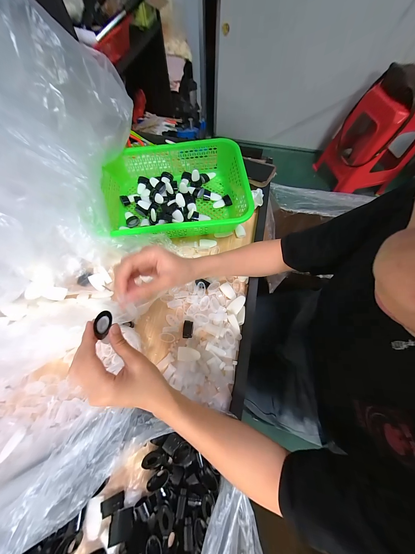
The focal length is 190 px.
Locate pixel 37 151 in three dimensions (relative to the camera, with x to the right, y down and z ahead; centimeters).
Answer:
(-25.9, -19.1, 29.1)

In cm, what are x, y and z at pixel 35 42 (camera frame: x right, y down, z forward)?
(-29.8, -40.6, 33.1)

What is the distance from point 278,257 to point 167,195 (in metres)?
0.342

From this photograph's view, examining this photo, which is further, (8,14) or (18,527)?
(8,14)

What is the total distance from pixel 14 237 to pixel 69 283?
0.136 metres

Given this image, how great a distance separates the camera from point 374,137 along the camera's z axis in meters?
1.056

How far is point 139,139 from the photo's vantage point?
0.658 m

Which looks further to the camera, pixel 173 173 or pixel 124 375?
pixel 173 173

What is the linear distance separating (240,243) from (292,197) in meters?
0.323

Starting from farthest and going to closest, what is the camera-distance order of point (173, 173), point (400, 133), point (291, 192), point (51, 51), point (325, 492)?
point (400, 133) → point (291, 192) → point (173, 173) → point (51, 51) → point (325, 492)

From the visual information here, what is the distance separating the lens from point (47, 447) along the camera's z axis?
0.940 ft

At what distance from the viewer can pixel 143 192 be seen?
541mm

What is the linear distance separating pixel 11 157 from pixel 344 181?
64.45 inches

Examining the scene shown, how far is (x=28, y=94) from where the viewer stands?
32.8cm

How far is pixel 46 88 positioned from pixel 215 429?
0.606 m

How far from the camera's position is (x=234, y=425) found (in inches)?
11.08

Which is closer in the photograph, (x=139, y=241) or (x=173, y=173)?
(x=139, y=241)

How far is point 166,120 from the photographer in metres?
1.189

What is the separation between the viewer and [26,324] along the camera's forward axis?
1.022ft

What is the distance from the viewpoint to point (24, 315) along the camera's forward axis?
0.363m

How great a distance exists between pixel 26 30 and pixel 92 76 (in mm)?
97

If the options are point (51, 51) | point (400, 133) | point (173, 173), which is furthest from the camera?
point (400, 133)

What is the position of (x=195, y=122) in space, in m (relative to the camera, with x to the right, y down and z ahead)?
(-0.085, -1.082, 1.333)
